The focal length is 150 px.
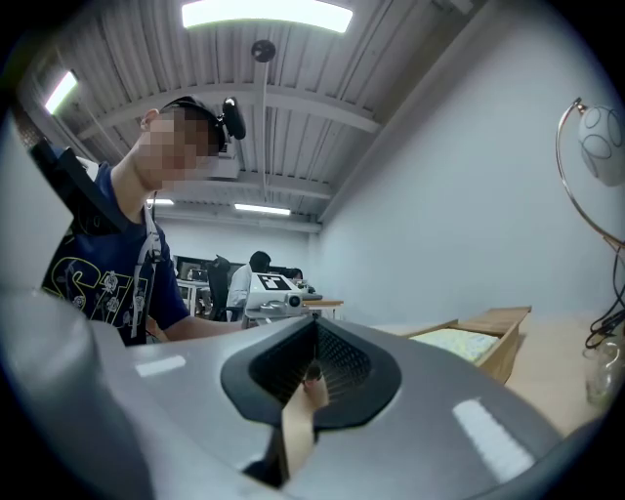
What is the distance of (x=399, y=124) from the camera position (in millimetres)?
1302

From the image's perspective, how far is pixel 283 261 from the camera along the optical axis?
4.120 m

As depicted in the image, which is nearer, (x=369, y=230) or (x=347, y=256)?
(x=369, y=230)

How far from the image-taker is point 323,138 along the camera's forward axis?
2.031 metres

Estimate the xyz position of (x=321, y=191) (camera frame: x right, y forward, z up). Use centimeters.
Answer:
(12.4, 302.9, 114.9)

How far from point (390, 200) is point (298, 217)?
3.082 m

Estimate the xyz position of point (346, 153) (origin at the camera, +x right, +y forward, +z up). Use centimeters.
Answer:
(52.8, 230.3, 160.8)

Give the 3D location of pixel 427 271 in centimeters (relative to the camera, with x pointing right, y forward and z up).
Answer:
(91.6, 103.5, -21.7)

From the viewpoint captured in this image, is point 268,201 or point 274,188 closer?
point 274,188

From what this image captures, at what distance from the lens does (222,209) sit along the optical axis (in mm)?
3713

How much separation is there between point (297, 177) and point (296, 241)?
1.977 m

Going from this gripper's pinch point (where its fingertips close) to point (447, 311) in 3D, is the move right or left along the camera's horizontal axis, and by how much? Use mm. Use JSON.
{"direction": "right", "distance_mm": 962}

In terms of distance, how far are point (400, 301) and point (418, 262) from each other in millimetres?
418

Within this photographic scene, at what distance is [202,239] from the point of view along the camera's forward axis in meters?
3.672

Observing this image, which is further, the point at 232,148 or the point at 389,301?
the point at 232,148

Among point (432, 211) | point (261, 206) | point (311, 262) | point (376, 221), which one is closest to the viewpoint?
point (432, 211)

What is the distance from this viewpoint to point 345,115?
4.757ft

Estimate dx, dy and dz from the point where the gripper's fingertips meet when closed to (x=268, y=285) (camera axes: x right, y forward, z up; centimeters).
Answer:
(-7.3, 12.7, -1.3)

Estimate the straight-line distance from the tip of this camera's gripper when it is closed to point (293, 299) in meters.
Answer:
0.120

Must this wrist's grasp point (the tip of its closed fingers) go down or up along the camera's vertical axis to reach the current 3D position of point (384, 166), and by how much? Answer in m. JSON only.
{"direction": "up", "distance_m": 1.053}

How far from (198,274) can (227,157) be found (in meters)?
2.364

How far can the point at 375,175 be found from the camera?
71.59 inches

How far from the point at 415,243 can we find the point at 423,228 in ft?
0.516

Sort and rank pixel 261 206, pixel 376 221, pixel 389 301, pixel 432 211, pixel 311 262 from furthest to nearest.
pixel 311 262, pixel 261 206, pixel 376 221, pixel 389 301, pixel 432 211

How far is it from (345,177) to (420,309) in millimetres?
2287

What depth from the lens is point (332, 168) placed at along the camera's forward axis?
268.0 centimetres

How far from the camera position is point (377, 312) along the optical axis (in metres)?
1.548
